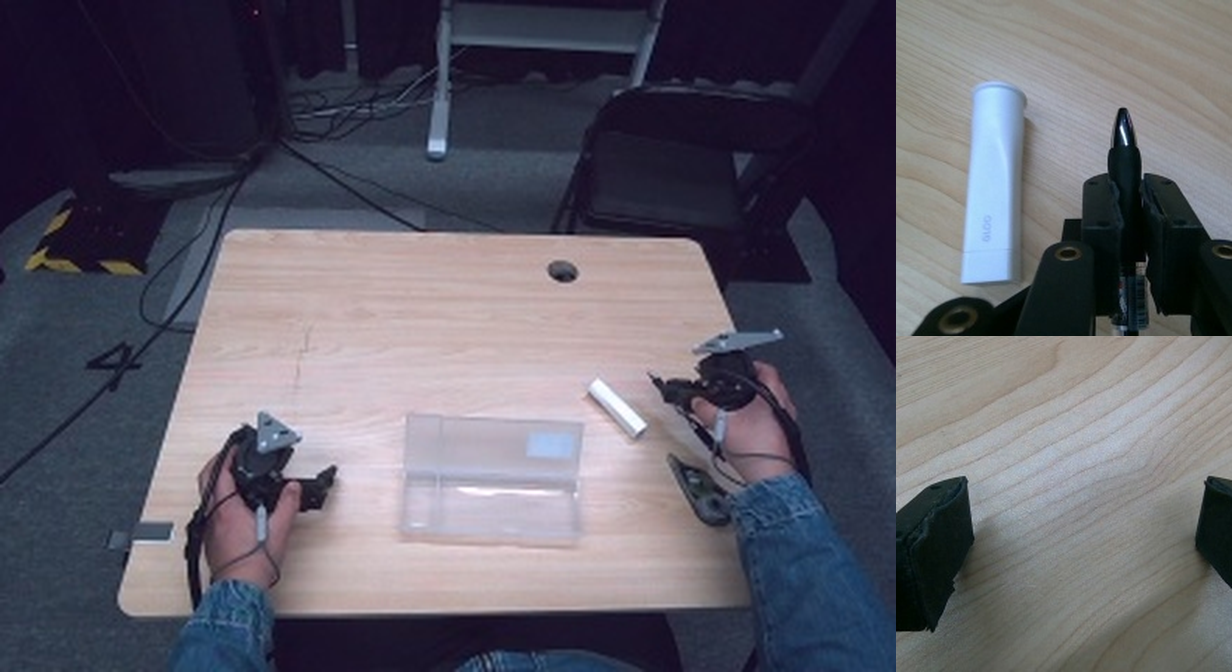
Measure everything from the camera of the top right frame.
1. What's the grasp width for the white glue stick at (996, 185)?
22 millimetres
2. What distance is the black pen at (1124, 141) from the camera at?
105 millimetres
